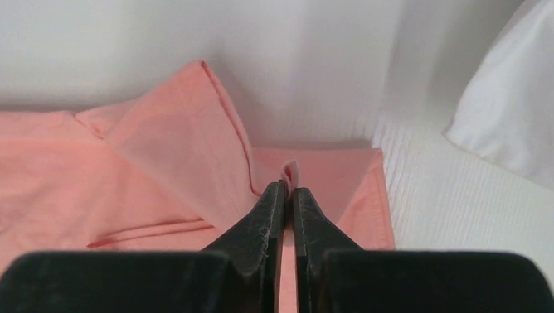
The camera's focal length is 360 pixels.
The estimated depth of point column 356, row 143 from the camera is 28.0 cm.
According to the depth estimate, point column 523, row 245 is 28.6 cm from the camera.
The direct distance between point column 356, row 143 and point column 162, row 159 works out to 14.8 cm.
